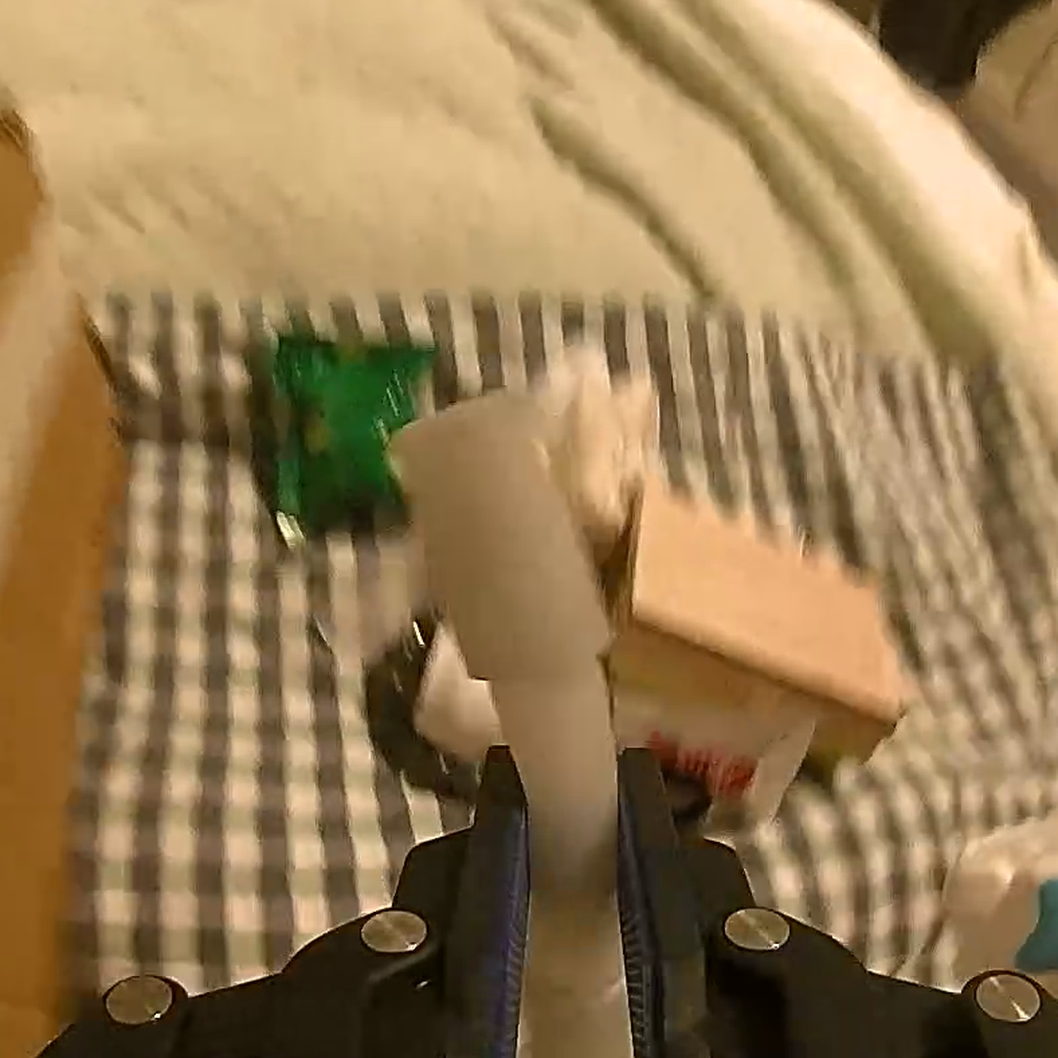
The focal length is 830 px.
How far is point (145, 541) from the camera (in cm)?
26.2
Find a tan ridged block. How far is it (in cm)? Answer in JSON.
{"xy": [765, 619], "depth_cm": 26.1}
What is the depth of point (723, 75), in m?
0.42
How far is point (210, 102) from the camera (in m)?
0.36
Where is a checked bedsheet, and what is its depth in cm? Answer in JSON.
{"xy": [222, 666], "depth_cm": 25.6}
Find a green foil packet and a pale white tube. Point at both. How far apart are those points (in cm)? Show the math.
Green foil packet: pixel (336, 431), depth: about 27.9 cm
Pale white tube: pixel (524, 572), depth: about 10.5 cm
Offset in the image plane: about 8.8 cm
Depth offset = 27.9 - 10.5 = 17.4 cm
Distance = sqrt(offset in the image plane^2 + depth offset^2) = sqrt(8.8^2 + 17.4^2) = 19.5 cm
